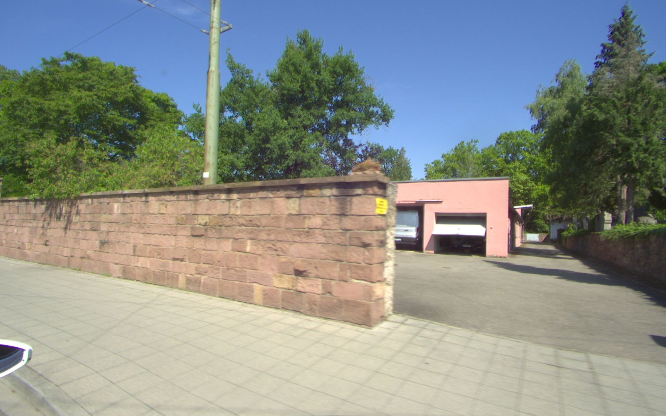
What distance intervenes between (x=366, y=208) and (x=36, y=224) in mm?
11179

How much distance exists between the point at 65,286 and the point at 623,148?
21060mm

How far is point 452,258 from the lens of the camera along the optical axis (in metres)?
17.8

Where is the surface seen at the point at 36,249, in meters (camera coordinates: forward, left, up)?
(10.48, 9.15, -1.03)

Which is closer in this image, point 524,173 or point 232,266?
point 232,266

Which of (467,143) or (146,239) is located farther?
(467,143)

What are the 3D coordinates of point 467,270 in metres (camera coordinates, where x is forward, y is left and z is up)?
(12.74, -5.01, -2.00)

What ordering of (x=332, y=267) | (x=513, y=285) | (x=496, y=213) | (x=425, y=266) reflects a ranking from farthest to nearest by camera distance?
(x=496, y=213) → (x=425, y=266) → (x=513, y=285) → (x=332, y=267)

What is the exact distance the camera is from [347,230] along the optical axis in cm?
473

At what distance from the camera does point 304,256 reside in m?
5.08

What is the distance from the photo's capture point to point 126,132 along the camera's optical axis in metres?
21.5

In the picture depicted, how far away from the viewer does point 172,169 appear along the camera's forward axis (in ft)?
32.9

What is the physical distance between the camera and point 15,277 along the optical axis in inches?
302

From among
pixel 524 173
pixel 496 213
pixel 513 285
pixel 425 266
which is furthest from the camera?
pixel 524 173

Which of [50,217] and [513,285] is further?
[50,217]

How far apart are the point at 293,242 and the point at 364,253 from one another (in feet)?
3.58

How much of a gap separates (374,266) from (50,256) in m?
10.0

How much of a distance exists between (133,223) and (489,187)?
54.5 feet

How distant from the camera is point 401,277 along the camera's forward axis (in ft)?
31.7

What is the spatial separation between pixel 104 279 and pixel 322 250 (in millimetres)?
5709

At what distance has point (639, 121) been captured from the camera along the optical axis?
15.5 metres

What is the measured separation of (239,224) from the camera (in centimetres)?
582

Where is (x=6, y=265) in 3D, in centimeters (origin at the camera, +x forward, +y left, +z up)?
(930, 893, -135)
